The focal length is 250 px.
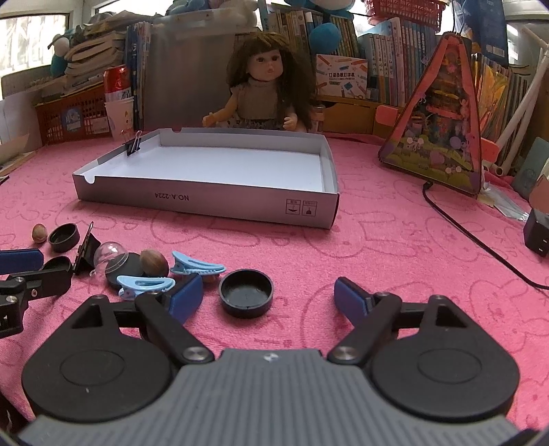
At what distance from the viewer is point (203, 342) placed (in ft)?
0.420

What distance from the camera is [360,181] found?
13.00 inches

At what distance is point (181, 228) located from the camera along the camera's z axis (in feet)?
0.723

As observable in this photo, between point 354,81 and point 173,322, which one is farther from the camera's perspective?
point 354,81

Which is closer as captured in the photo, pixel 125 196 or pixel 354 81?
pixel 125 196

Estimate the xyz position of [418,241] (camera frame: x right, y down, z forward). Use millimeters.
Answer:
(142, 22, 217)

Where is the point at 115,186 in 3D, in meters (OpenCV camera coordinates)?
(-0.166, -0.034, 0.234)

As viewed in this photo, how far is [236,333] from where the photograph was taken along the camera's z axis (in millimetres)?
135

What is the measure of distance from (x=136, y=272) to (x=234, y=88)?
1.419ft

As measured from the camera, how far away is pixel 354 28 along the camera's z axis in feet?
1.586

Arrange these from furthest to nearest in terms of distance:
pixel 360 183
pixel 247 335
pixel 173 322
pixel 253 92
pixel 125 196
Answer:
pixel 253 92 > pixel 360 183 > pixel 125 196 > pixel 247 335 > pixel 173 322

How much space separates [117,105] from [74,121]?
23.9cm

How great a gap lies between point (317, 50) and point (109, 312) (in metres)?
0.599

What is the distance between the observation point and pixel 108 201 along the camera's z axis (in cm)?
24.6

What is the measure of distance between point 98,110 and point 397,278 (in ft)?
2.457

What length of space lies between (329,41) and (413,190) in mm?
388

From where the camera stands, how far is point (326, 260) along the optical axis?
19.3 centimetres

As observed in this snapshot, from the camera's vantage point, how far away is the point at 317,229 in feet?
0.754

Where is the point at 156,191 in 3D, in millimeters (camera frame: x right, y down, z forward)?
(-111, -26, 230)

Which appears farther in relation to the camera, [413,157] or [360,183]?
[413,157]

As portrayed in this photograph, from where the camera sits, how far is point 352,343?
2.42 inches

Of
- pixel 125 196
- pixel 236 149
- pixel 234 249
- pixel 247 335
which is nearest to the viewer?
pixel 247 335

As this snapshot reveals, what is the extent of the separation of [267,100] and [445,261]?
41.3 centimetres
